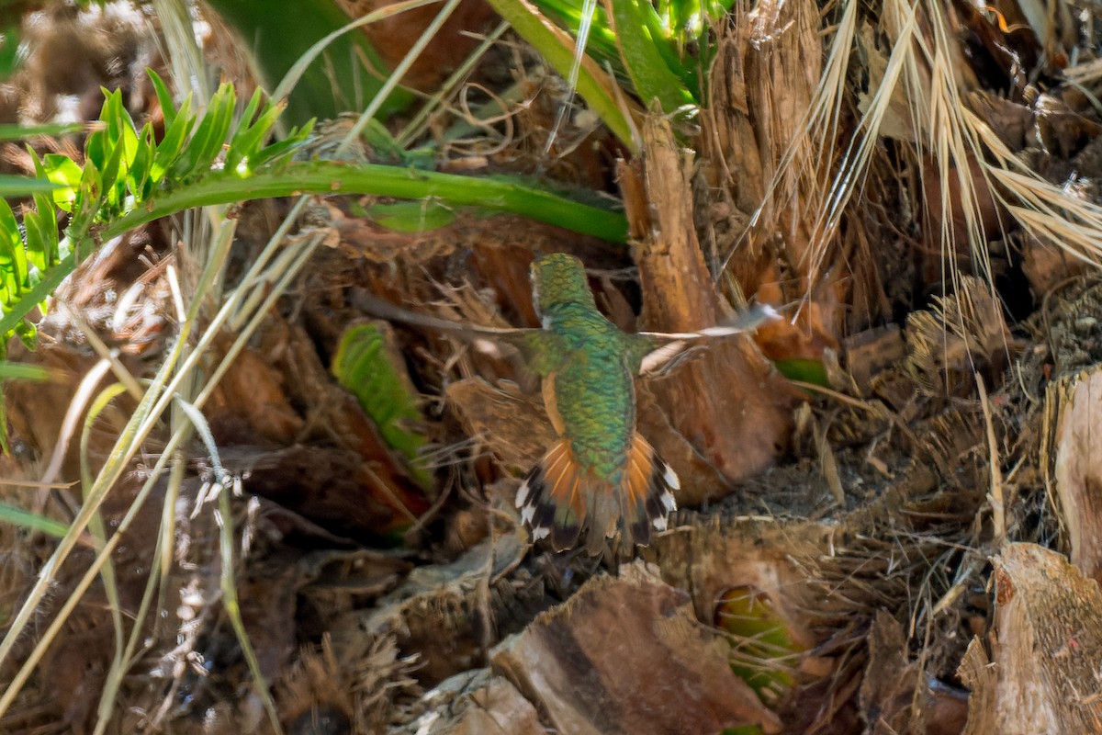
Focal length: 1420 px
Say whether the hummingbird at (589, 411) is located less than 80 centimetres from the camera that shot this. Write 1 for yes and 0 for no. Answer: 1
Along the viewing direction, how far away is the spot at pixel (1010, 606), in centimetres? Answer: Maybe 30.8 centimetres.
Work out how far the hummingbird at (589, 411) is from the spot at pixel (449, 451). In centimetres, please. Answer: Somewhere around 4.2 centimetres.
